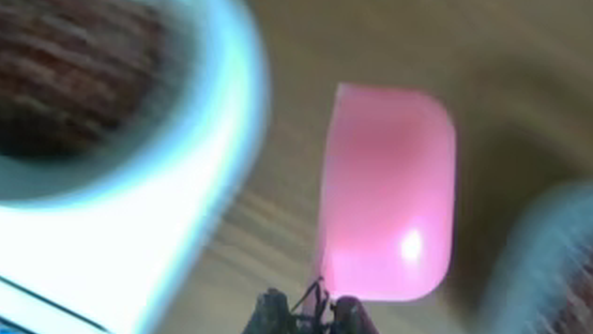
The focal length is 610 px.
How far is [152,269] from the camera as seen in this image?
272 millimetres

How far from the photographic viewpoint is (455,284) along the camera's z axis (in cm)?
32.9

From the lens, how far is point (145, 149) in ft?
0.799

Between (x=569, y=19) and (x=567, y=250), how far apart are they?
5.70 inches

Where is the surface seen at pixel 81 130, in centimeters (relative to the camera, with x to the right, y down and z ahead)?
(-8.3, -1.5, 24.0)

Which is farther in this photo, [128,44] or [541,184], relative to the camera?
[541,184]

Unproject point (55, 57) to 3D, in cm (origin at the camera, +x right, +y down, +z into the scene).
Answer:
(-9.3, -4.3, 23.6)

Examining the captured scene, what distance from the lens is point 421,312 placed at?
0.326m

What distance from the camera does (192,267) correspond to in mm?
300

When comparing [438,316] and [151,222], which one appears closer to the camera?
[151,222]

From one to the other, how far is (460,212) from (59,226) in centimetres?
19.8

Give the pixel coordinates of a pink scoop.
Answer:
[387, 192]

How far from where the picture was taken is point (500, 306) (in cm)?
27.0

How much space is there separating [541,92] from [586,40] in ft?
0.140

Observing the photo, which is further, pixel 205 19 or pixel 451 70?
pixel 451 70

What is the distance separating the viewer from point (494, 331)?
10.58 inches

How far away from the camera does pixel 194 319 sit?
0.302 meters

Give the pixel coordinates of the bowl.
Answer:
(205, 8)

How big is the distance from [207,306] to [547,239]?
16.0 cm
